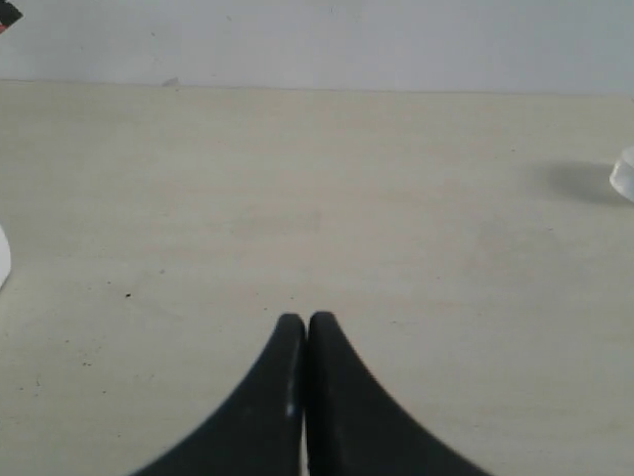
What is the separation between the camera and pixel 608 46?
25.30 inches

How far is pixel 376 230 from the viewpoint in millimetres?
442

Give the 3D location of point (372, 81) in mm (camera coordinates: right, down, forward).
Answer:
(77, -216, 687)

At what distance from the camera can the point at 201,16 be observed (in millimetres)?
639

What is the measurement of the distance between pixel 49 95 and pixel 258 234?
0.43m

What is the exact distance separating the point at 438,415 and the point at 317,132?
15.09 inches

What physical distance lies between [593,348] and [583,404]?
0.05 meters

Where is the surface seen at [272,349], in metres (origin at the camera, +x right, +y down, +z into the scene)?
(-0.009, 0.021, 0.098)

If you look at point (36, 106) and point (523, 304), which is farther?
point (36, 106)

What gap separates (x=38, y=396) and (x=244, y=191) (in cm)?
25.0

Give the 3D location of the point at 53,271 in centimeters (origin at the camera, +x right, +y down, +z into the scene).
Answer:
(-20.3, 2.6, 39.2)

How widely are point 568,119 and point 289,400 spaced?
0.67 metres

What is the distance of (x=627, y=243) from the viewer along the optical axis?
436mm

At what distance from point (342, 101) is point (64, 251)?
40.6 cm

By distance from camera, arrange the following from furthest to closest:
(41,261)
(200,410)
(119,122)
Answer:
1. (119,122)
2. (41,261)
3. (200,410)

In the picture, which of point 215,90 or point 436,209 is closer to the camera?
point 436,209

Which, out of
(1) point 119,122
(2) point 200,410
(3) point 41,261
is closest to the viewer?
(2) point 200,410

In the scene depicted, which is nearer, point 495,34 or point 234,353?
point 234,353

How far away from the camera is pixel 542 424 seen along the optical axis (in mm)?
298

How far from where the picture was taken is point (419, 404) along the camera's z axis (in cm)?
30.5

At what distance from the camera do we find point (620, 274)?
403 millimetres

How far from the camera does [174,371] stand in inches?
12.61

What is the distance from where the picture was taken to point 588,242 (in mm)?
436
